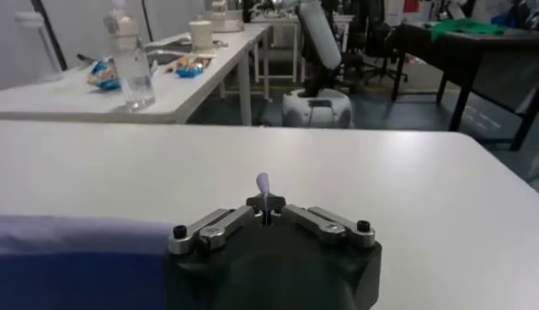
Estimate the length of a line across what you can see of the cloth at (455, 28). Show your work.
Actual size ≈ 47.8 cm
Opposite edges: (431, 31), (493, 25)
Apparent size = √((493 − 431)² + (31 − 25)²) = 62 px
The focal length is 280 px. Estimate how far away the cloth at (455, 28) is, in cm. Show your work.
Distance from the camera = focal length × actual size ÷ apparent size = 280 × 47.8 ÷ 62 = 215.9 cm
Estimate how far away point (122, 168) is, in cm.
43.0
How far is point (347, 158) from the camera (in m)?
0.443
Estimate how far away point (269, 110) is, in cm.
282.5
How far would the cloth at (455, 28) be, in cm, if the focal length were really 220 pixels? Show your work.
Distance from the camera = focal length × actual size ÷ apparent size = 220 × 47.8 ÷ 62 = 169.6 cm
